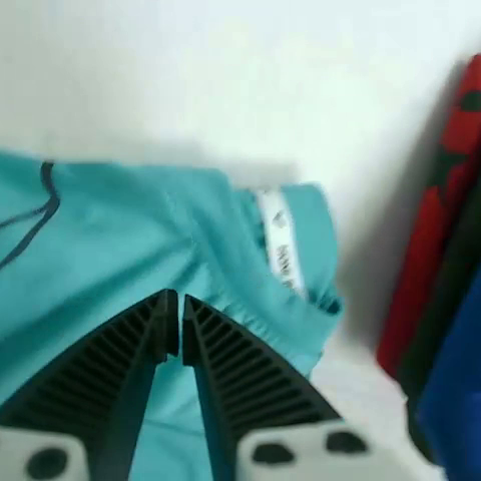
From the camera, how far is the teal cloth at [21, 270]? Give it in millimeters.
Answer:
around 182 mm
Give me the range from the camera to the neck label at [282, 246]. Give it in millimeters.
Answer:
around 178 mm
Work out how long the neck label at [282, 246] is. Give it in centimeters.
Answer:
around 4.0 cm
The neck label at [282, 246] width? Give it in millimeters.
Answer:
around 12 mm
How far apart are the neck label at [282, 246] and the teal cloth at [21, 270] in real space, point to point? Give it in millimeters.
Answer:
around 104 mm
